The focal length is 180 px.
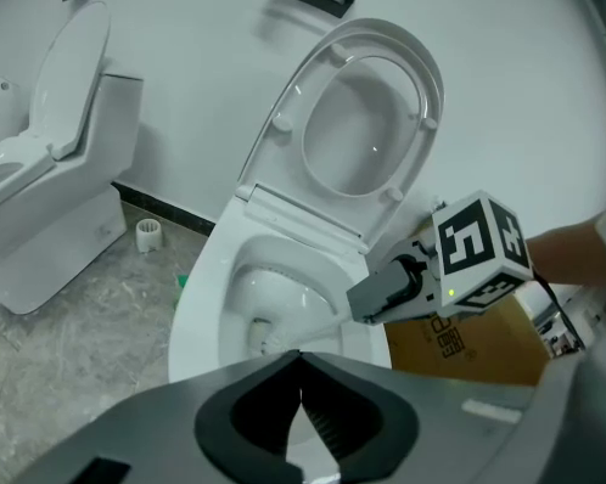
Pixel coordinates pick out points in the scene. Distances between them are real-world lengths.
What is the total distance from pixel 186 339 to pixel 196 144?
73.3 cm

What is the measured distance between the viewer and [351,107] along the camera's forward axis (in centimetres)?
38.6

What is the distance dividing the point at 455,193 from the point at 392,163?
53.3 centimetres

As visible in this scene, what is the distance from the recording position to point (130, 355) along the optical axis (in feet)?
1.11

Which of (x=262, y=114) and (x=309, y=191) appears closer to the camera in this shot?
(x=309, y=191)

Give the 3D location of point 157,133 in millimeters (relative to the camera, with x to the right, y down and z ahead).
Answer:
(-577, -461, 574)

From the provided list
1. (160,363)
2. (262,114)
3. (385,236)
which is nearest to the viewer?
(160,363)

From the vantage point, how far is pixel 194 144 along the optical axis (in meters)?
0.62

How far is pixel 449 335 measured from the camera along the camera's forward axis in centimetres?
44.9

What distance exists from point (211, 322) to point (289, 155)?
0.35 m

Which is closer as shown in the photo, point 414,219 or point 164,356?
point 164,356

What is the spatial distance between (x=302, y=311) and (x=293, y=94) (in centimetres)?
51.2

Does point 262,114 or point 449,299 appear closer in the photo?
point 449,299

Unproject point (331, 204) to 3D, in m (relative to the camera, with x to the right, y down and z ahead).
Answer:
(0.069, -0.090, 0.442)

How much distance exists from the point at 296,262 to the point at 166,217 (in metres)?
0.76

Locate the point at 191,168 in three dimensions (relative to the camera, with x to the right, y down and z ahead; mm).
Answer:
(-453, -314, 668)

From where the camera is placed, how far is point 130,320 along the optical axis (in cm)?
40.8

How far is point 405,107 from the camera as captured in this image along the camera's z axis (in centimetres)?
38.5

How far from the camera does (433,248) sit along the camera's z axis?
169 millimetres

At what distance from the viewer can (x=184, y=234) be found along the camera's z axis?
781 mm

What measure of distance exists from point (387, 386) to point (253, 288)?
0.42 metres

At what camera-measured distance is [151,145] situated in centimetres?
59.8

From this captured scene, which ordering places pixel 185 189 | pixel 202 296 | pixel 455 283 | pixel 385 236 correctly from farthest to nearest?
pixel 385 236 → pixel 185 189 → pixel 202 296 → pixel 455 283
